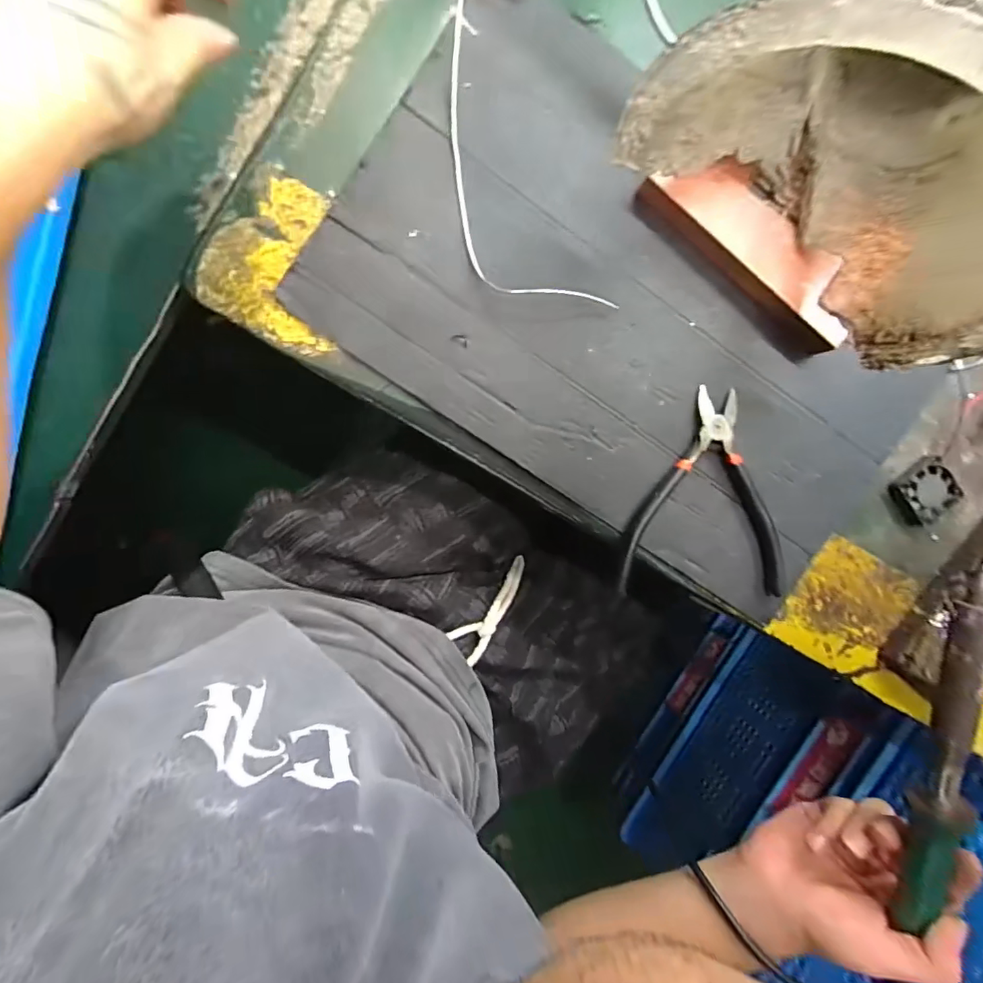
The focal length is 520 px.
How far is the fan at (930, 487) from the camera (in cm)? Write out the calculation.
Opposite edges: (896, 515), (951, 472)
Real span across the view ≈ 5.1 cm
Span in the image = √((951 - 896)² + (515 - 472)²) = 70 px
Distance from the camera = focal length × real span / span in the image = 520 × 5.1 / 70 = 37.9 cm
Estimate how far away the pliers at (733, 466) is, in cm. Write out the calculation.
Opposite edges: (734, 390), (621, 591)
Real span across the view ≈ 16.2 cm
Span in the image = √((734 - 621)² + (591 - 390)²) = 231 px
Distance from the camera = focal length × real span / span in the image = 520 × 16.2 / 231 = 36.5 cm
